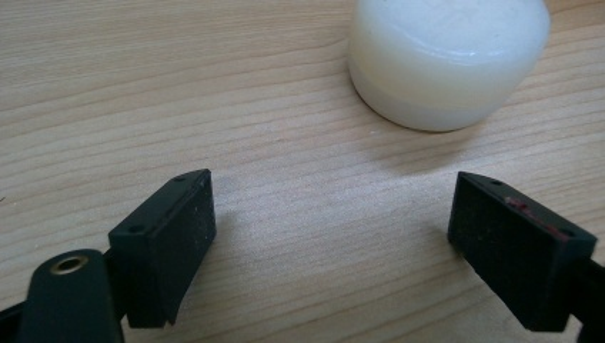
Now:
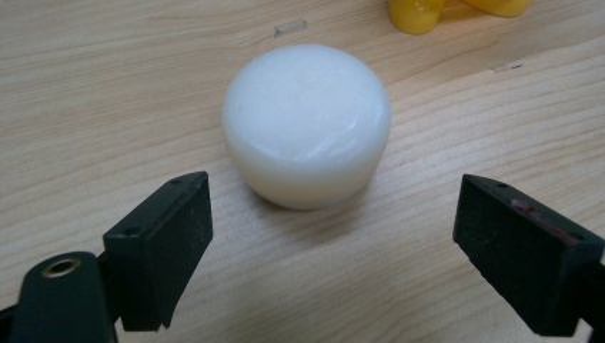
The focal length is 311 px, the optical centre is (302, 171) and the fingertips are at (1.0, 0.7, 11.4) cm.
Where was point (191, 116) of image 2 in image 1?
[295, 34]
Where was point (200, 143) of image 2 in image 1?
[305, 60]
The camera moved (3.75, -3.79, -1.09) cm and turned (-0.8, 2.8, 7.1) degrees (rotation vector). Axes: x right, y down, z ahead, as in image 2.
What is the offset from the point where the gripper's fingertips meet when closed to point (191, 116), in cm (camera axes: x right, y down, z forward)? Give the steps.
In image 1: (295, 34)
Lens distortion: small
Corrected for the turn = (295, 34) rotated by (0.8, -2.8, -7.1) degrees = (262, 31)
Parallax in y = 31 - 116 = -85 px
Pixels from centre = 31 - 171 = -140 px
Depth = (focal length * move down - pixels from centre * move ahead) / parallax = (311 * (-3.79) - (-140) * (-1.09)) / (-85) = (-1178.69 - 152.6) / (-85) = -1331.29 / (-85) = 15.7 cm
Right of the camera = (x - centre x) * depth / focal length = (191 - 302) * 15.7 / 311 = -5.6 cm
Down from the camera = (y - centre y) * depth / focal length = (116 - 171) * 15.7 / 311 = -2.8 cm
Offset = (right, down, depth) - fingertips = (-5.6, -2.8, 15.7) - (1.0, 0.7, 11.4) = (-6.6, -3.5, 4.3) cm
If I closed now, would that point be between the fingertips? no
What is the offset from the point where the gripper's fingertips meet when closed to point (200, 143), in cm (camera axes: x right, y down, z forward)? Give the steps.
In image 1: (305, 60)
Lens distortion: small
Corrected for the turn = (305, 60) rotated by (0.8, -2.8, -7.1) degrees = (276, 56)
Parallax in y = 56 - 143 = -87 px
Pixels from centre = 56 - 171 = -115 px
Depth = (focal length * move down - pixels from centre * move ahead) / parallax = (311 * (-3.79) - (-115) * (-1.09)) / (-87) = (-1178.69 - 125.35) / (-87) = -1304.04 / (-87) = 15.0 cm
Right of the camera = (x - centre x) * depth / focal length = (200 - 302) * 15.0 / 311 = -4.9 cm
Down from the camera = (y - centre y) * depth / focal length = (143 - 171) * 15.0 / 311 = -1.4 cm
Offset = (right, down, depth) - fingertips = (-4.9, -1.4, 15.0) - (1.0, 0.7, 11.4) = (-5.9, -2.1, 3.6) cm
If I closed now, would that point be between the fingertips? no
